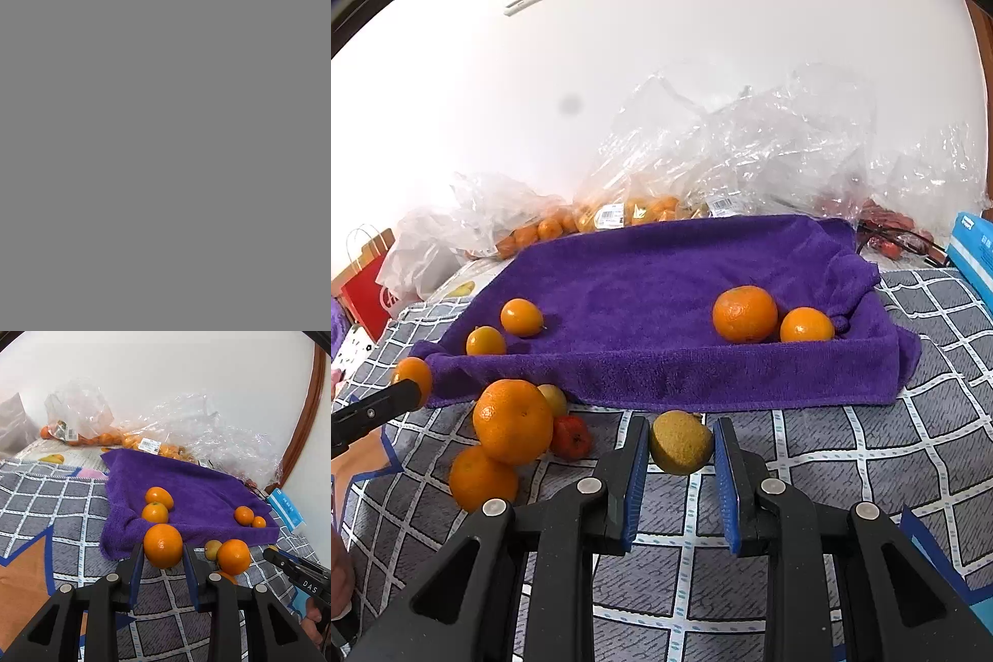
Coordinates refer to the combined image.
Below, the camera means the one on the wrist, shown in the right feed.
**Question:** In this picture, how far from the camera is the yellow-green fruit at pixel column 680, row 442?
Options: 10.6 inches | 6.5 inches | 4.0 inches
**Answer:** 4.0 inches

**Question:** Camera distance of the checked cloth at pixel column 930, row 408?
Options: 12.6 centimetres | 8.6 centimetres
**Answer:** 12.6 centimetres

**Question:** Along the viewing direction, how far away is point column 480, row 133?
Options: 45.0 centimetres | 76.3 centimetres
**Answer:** 45.0 centimetres

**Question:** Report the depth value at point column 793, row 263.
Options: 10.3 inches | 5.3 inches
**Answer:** 10.3 inches

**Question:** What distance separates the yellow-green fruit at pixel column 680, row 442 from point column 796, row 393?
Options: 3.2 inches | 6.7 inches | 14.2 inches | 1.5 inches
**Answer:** 3.2 inches

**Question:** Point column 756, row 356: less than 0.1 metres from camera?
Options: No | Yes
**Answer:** No

